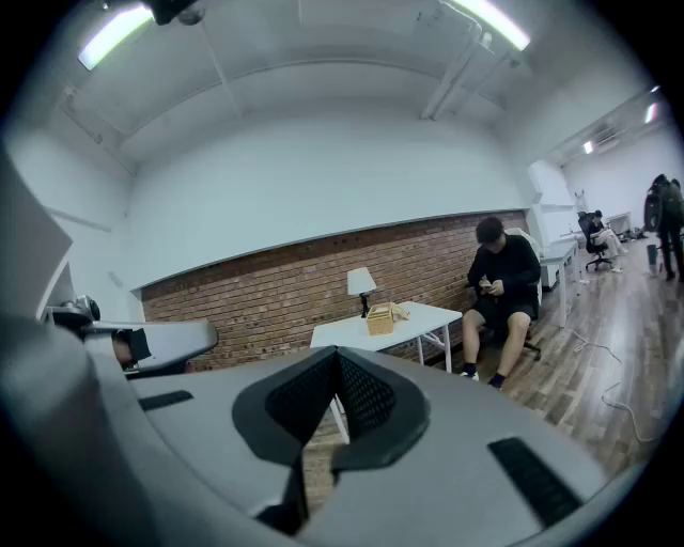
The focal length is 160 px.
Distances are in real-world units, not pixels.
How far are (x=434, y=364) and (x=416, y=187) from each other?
178.7cm

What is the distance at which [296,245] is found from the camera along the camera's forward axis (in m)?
1.330

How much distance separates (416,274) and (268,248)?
51.01 inches

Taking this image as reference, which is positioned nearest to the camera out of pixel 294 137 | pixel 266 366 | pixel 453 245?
pixel 266 366

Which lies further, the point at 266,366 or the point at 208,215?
the point at 208,215

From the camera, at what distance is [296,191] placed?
122.2cm

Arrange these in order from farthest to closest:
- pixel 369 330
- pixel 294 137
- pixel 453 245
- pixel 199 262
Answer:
pixel 453 245, pixel 294 137, pixel 199 262, pixel 369 330

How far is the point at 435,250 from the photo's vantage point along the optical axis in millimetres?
1459

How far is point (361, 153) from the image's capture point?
1.319 metres

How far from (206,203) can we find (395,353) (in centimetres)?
214.8

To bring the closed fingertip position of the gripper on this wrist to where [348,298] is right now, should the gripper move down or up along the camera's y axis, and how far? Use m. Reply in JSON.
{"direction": "down", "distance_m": 0.191}

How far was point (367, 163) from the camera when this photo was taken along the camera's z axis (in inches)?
51.73

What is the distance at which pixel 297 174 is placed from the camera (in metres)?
1.234

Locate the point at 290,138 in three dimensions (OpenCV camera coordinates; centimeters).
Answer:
(-46.7, -124.1, 124.8)

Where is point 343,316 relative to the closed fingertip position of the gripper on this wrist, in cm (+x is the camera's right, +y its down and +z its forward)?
(4.0, 34.3, 121.4)

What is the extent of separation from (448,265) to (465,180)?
1.047 metres

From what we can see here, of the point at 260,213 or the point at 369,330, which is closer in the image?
the point at 369,330

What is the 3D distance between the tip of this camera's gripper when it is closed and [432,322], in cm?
81.4

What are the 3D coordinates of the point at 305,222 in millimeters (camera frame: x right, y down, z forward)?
(-268, -363, 1214)

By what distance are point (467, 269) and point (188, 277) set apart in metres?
2.824

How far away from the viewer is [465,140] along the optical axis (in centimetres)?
153.0

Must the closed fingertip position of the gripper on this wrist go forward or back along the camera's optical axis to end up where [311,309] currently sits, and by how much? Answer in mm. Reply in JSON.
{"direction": "forward", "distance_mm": 1194}

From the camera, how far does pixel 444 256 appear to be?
146.5 centimetres

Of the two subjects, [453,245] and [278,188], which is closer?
[278,188]

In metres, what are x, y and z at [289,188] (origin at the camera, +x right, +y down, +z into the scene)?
(-0.415, -0.665, 1.217)

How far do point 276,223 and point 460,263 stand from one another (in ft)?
5.955

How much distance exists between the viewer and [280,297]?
1.283m
